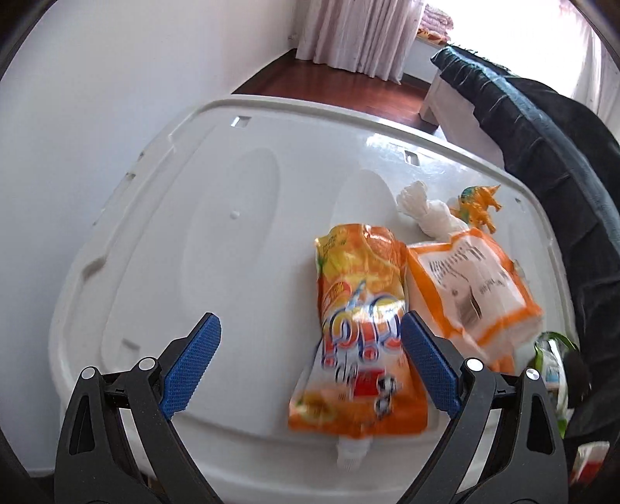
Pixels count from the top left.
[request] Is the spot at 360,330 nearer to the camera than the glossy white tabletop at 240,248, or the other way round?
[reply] the spot at 360,330
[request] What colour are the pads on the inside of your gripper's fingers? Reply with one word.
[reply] Blue
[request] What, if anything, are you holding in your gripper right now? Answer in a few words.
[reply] Nothing, the gripper is open
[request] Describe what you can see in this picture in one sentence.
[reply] An open two-fingered gripper is over a white table with a shiny orange packet, a white packet with orange edges, a small orange animal toy and a few other items, with curtains and a reddish-brown floor in the background.
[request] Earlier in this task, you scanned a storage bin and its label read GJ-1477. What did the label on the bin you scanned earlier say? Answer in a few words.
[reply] GJ-1477
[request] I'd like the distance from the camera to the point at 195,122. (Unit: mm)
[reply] 253 millimeters
